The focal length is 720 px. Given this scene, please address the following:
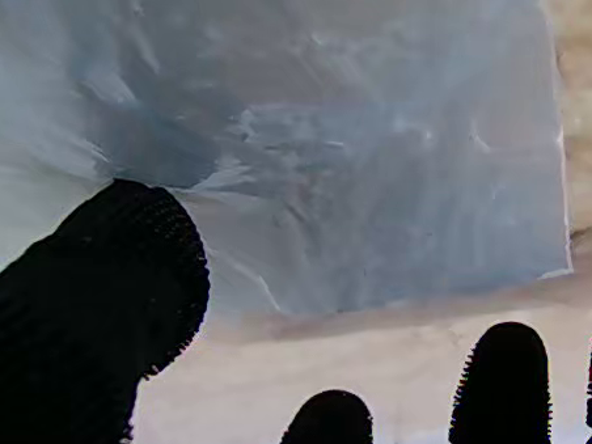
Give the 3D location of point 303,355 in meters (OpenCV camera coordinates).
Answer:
(0.003, 0.043, 0.233)

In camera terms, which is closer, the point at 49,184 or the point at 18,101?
the point at 18,101

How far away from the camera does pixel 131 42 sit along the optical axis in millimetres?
96

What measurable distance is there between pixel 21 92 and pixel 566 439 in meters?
0.340

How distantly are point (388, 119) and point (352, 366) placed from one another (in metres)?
0.155

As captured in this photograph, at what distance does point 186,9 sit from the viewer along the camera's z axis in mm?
90

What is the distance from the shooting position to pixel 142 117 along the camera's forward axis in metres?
0.111

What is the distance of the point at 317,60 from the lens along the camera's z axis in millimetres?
96

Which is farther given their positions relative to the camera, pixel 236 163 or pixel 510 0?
pixel 236 163

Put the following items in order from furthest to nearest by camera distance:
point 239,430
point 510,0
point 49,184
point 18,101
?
point 239,430 → point 49,184 → point 18,101 → point 510,0

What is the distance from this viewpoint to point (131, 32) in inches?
3.73

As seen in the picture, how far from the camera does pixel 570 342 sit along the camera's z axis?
0.216 meters

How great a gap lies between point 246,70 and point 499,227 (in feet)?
0.204

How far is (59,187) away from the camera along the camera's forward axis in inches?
5.21

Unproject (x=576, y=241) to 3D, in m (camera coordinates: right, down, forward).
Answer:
(0.060, 0.004, 0.146)

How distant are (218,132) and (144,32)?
2.2 centimetres

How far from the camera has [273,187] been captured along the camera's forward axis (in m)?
0.123

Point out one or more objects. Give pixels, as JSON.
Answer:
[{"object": "film", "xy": [199, 1]}]
